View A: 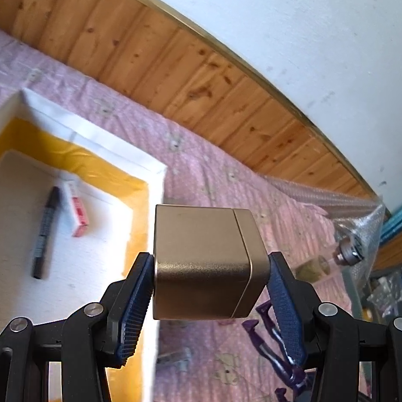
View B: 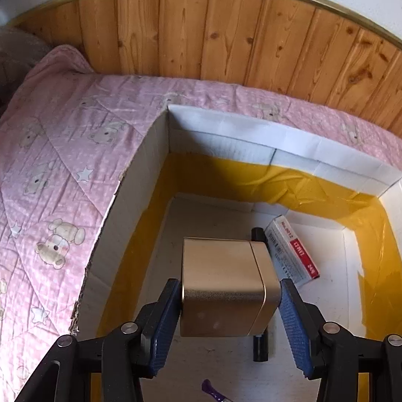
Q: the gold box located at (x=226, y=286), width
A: 5.0 centimeters.
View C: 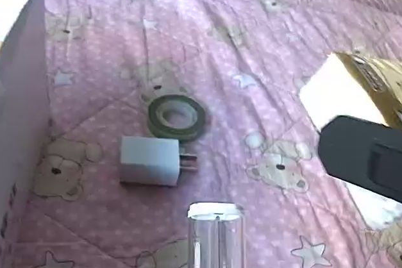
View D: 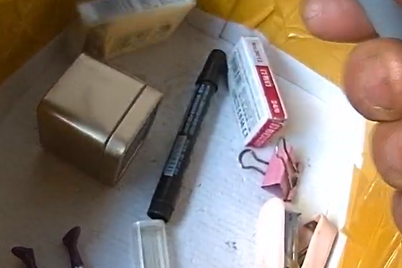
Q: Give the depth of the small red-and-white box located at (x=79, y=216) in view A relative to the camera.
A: 31.1 centimeters.
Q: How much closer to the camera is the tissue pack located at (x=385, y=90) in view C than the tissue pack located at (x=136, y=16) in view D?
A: 11.2 centimeters.
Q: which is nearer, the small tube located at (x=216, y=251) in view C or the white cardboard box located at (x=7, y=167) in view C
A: The small tube.
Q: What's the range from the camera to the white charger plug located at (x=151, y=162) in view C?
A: 27.3 centimeters.
